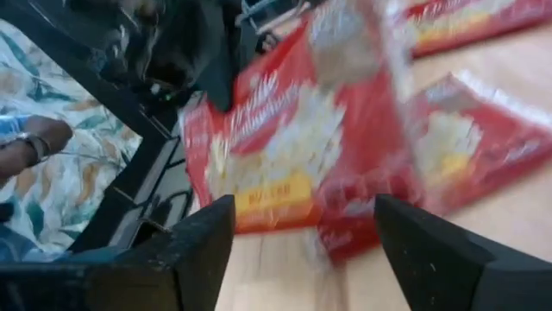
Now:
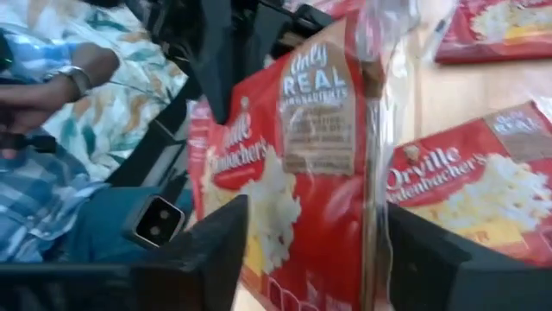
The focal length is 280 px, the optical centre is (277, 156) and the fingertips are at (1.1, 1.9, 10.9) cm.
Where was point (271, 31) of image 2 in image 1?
[253, 41]
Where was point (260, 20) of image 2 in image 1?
[244, 36]
